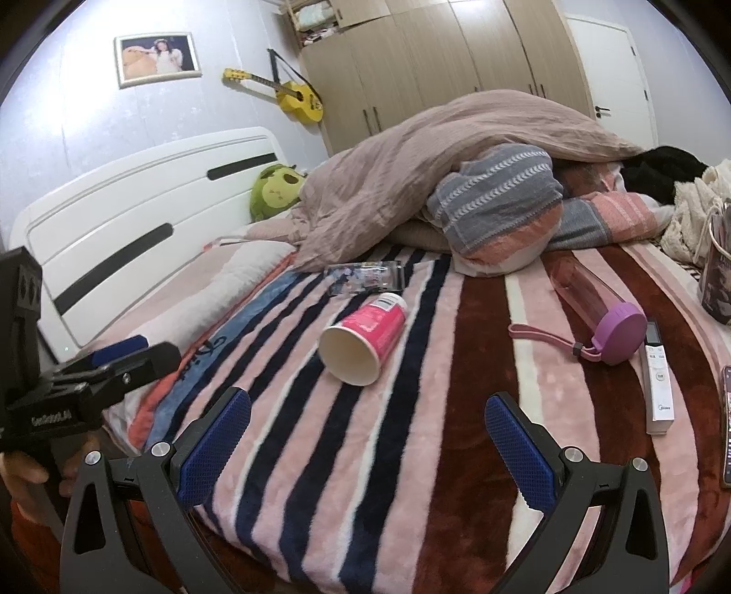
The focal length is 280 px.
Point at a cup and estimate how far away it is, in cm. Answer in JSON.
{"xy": [354, 349], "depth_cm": 32.0}
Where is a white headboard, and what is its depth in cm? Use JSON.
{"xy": [161, 203], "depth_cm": 78.3}
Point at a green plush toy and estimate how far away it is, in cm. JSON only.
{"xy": [275, 190], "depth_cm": 117.1}
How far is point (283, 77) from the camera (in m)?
1.44
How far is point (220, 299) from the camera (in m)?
0.58
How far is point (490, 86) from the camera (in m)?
1.35
